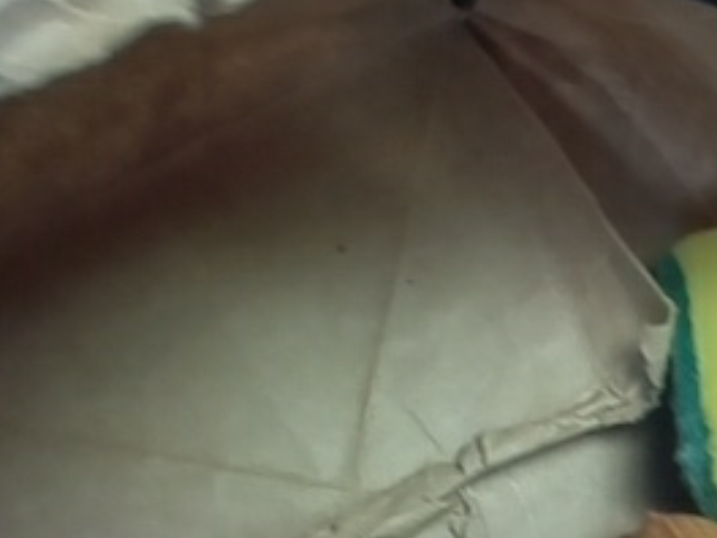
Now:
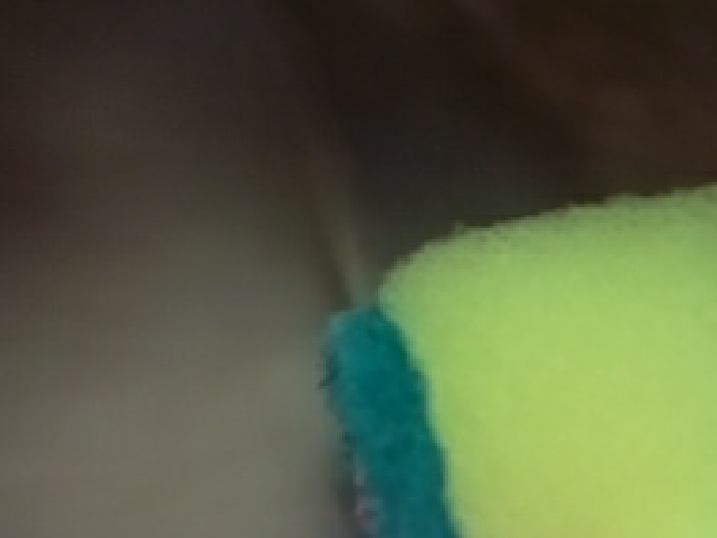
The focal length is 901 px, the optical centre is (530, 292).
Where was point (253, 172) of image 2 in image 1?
[504, 172]
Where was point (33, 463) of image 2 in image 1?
[402, 336]
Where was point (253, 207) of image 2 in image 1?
[506, 193]
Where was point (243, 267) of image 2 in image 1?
[504, 227]
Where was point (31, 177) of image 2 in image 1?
[377, 175]
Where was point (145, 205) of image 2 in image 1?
[445, 191]
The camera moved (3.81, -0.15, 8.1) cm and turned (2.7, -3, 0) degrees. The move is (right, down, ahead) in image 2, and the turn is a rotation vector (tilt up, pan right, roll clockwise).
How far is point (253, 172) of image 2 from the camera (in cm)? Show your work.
Same point in image 1: (504, 172)
Lens distortion: small
Corrected for the turn = (504, 172) rotated by (-2.7, 3, 0) degrees = (551, 215)
Disparity in x = 551 - 253 = 298 px
Pixels from centre = 551 - 530 = 21 px
Depth = (focal length * move right - pixels from centre * move ahead) / disparity = (901 * 3.81 - 21 * 8.1) / 298 = (3432.81 - 170.1) / 298 = 3262.71 / 298 = 10.9 cm
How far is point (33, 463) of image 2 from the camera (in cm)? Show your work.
Same point in image 1: (402, 336)
Lens distortion: too large to triangulate
Depth ~ 9.5 cm
